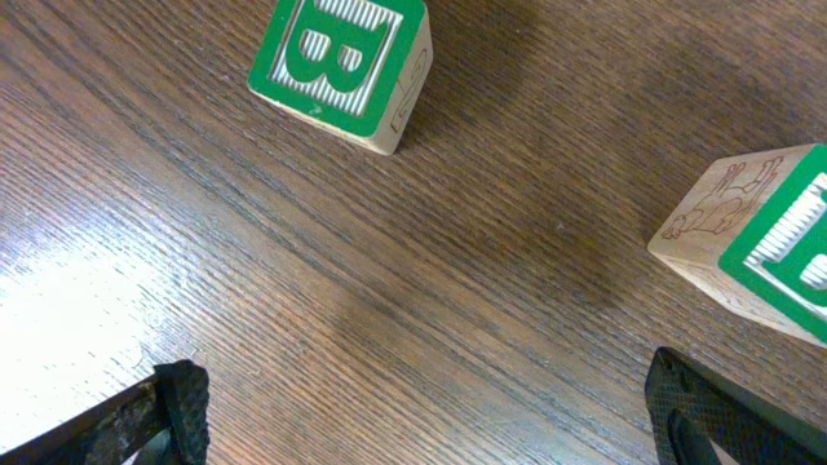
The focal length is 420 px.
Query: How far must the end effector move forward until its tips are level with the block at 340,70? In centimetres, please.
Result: ~2.2 cm
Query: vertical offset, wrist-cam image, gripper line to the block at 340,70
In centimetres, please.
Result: up: 6.4 cm
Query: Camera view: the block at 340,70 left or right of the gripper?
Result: left
